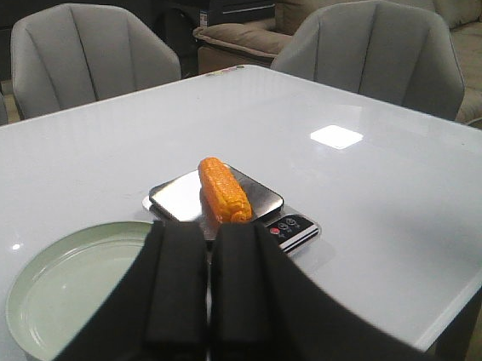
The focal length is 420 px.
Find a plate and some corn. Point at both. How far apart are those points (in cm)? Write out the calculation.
Plate: at (65, 283), depth ≈ 45.2 cm
Corn: at (223, 191), depth ≈ 48.4 cm
Difference across the image ≈ 19.6 cm
Depth difference = 48.4 − 45.2 = 3.2 cm
Straight-line distance = √(difference across the image² + depth difference²) = √(19.6² + 3.2²) = 19.9 cm
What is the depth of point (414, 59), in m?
1.138
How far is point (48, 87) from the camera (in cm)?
114.1
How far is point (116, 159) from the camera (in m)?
0.719
